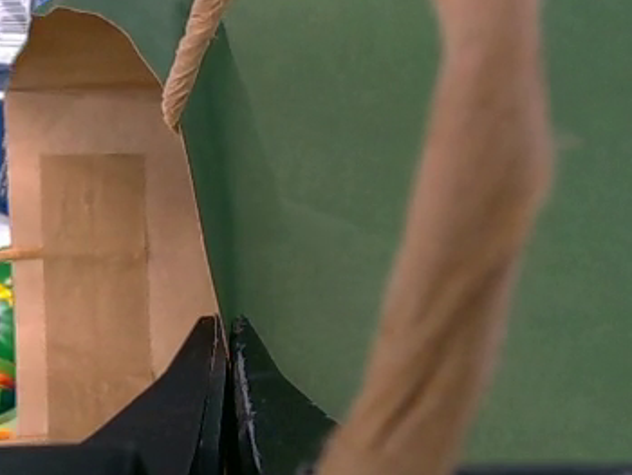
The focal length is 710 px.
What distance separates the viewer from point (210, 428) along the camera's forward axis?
0.089 metres

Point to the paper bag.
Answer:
[399,150]

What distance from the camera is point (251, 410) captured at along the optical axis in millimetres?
93

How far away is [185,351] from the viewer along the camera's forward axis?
4.74 inches

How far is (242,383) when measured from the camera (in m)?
0.104

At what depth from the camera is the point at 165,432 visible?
8.4 cm

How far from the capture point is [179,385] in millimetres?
102
